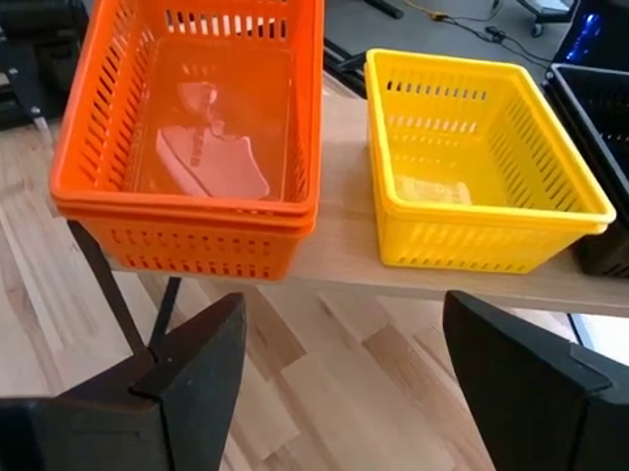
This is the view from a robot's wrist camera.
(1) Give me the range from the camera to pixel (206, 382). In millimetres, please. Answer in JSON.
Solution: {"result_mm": 74}
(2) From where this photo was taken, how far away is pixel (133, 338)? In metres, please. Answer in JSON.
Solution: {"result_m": 0.31}
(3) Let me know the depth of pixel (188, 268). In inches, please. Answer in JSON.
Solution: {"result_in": 9}
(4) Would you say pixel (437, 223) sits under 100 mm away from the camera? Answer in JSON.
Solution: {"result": false}
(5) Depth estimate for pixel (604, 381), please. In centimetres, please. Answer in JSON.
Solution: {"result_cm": 6}
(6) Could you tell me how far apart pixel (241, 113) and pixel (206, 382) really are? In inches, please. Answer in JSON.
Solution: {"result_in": 10}
